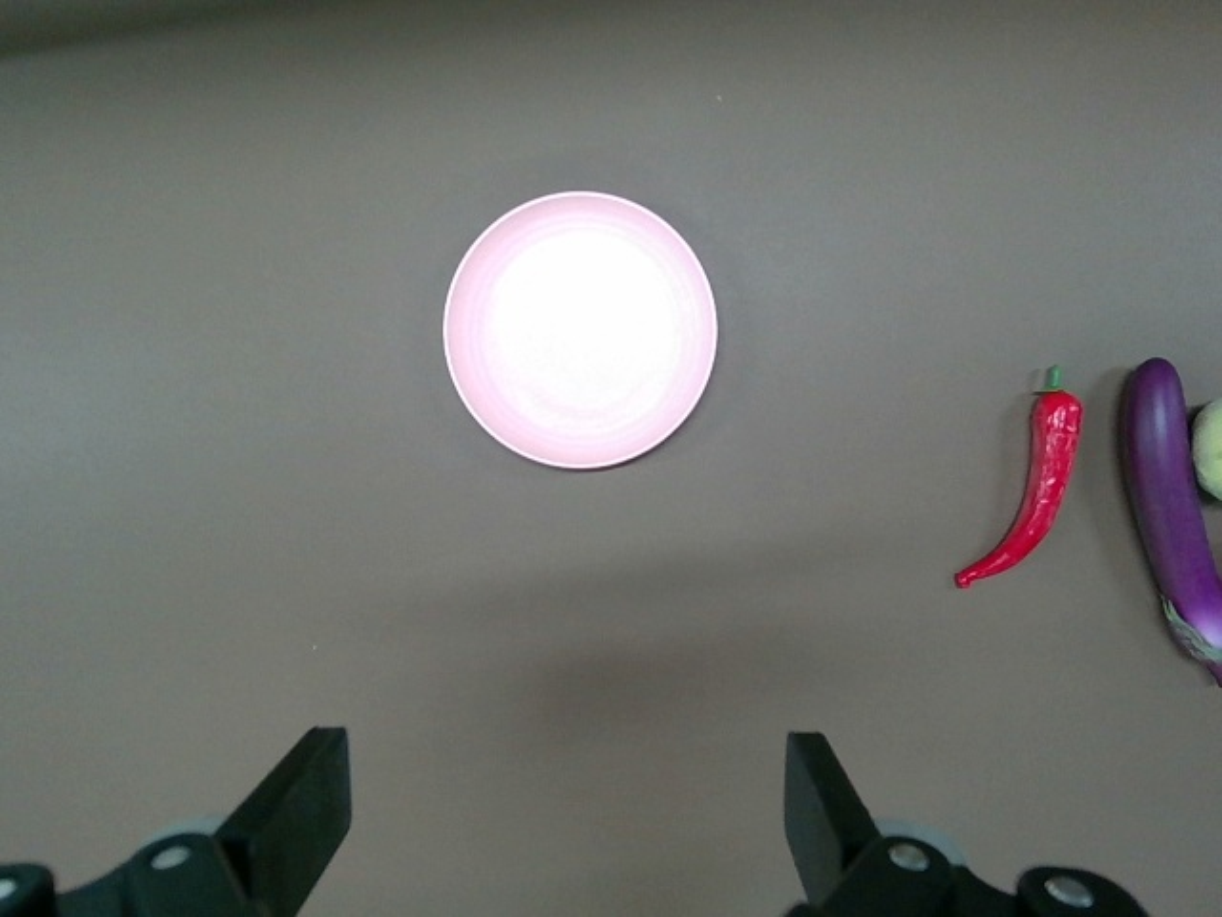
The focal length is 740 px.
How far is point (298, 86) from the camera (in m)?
0.55
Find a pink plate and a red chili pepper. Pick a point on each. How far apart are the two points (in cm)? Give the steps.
Pink plate: pixel (579, 306), depth: about 55.0 cm
Red chili pepper: pixel (1058, 411), depth: about 52.7 cm
Difference across the image: about 35.4 cm
Depth difference = 55.0 - 52.7 = 2.3 cm
Straight-line distance = sqrt(difference across the image^2 + depth difference^2) = sqrt(35.4^2 + 2.3^2) = 35.5 cm
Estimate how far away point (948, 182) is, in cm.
54.1
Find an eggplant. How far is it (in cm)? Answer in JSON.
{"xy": [1156, 434], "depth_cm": 51.9}
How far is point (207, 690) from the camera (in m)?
0.58
